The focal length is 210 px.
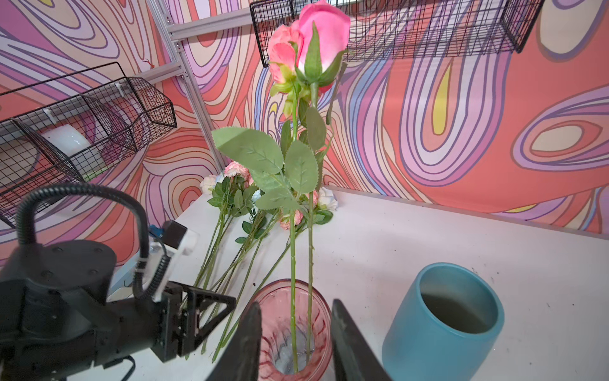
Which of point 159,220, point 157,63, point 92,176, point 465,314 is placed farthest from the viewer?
point 159,220

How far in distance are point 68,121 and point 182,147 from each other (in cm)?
30.0

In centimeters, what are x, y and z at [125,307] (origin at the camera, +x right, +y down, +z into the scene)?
(-19.1, 12.4, 24.2)

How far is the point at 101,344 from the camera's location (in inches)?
8.54

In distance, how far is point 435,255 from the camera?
0.47m

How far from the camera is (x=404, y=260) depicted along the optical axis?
18.73 inches

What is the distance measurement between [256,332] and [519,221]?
28.08 inches

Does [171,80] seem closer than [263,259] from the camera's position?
No

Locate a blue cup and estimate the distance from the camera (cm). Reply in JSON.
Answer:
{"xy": [441, 330], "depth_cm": 19.2}

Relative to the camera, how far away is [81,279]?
0.597 feet

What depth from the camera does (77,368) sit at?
0.21 metres

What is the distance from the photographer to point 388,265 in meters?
0.47

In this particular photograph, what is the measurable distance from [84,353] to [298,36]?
1.117 ft

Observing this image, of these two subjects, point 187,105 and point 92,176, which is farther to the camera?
point 187,105

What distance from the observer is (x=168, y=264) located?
9.96 inches

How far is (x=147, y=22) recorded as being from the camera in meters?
0.60

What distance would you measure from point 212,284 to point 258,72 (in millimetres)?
554

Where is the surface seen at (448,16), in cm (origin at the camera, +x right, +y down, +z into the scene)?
(28.3, -29.6, 38.9)
